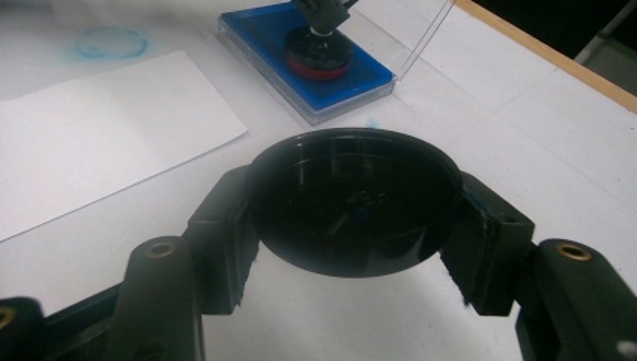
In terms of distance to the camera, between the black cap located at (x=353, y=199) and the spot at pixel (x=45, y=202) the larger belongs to the spot at pixel (x=45, y=202).
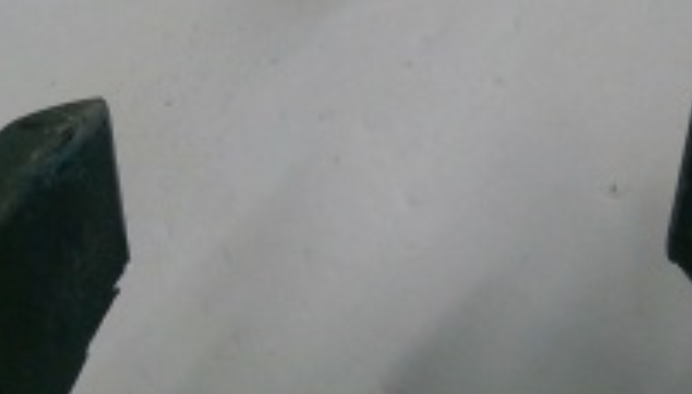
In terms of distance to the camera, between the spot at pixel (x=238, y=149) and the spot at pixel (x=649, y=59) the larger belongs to the spot at pixel (x=238, y=149).
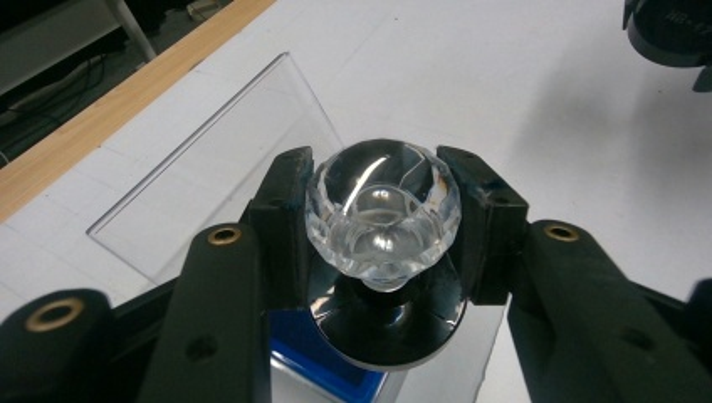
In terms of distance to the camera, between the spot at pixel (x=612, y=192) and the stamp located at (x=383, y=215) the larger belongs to the spot at pixel (x=612, y=192).
